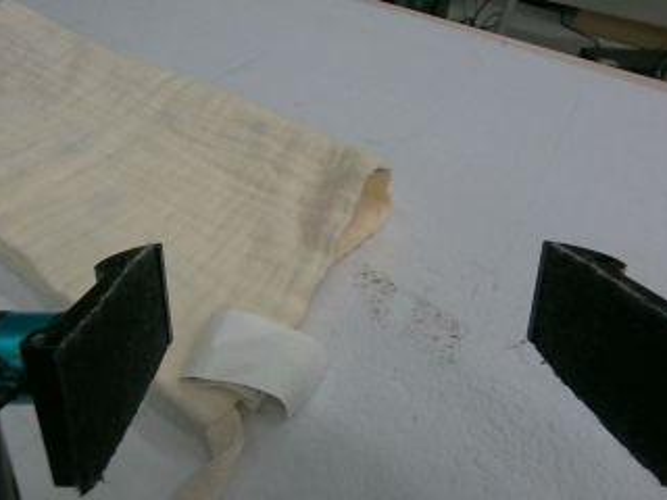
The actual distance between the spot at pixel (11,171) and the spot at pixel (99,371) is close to 19.3 cm.
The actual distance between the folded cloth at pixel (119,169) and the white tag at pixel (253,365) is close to 13.5 cm.
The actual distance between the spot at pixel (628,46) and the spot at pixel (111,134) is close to 236.1 cm.
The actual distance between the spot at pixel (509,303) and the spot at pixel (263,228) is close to 10.8 cm.
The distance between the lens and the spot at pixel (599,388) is 8.3 cm.
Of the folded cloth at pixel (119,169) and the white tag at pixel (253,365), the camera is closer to the white tag.
